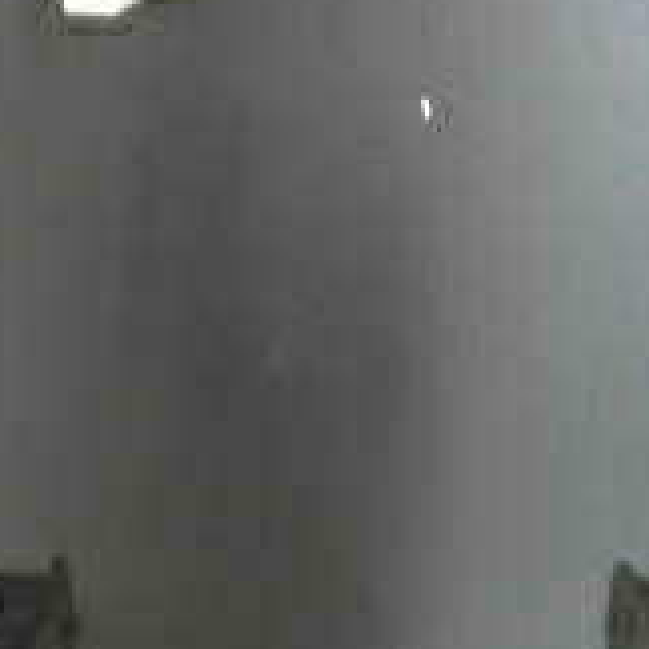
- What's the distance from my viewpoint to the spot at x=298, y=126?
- The spot at x=298, y=126 is at a depth of 14.8 cm.
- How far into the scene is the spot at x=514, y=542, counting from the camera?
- From the lens, the spot at x=514, y=542 is about 16.4 cm away.
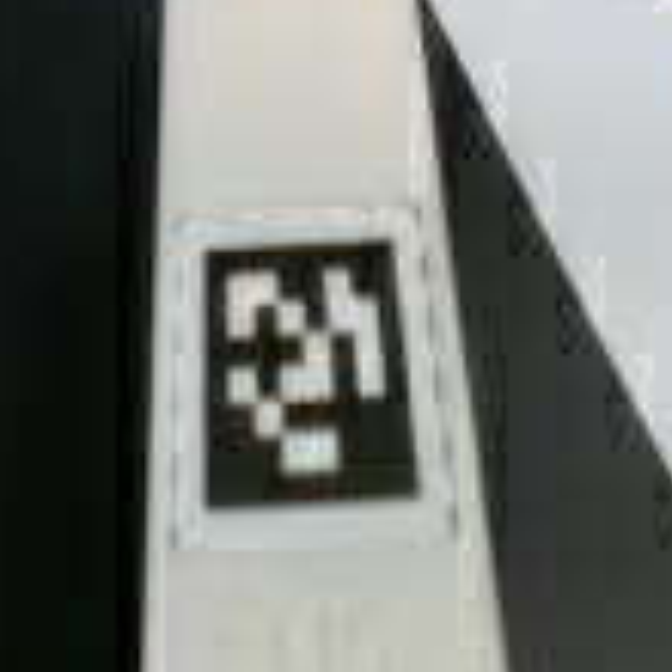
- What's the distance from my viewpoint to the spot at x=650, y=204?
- The spot at x=650, y=204 is at a depth of 17.3 cm.
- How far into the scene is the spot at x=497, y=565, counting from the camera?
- From the lens, the spot at x=497, y=565 is about 13.3 cm away.
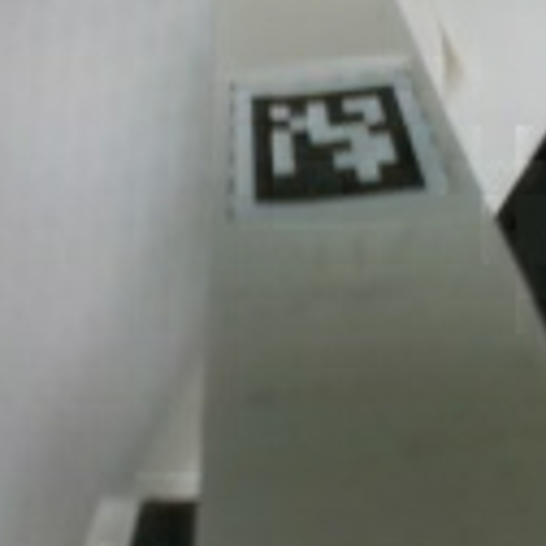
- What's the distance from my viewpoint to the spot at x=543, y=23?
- The spot at x=543, y=23 is at a depth of 14.6 cm.
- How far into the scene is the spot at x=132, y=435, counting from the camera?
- From the lens, the spot at x=132, y=435 is about 18.7 cm away.
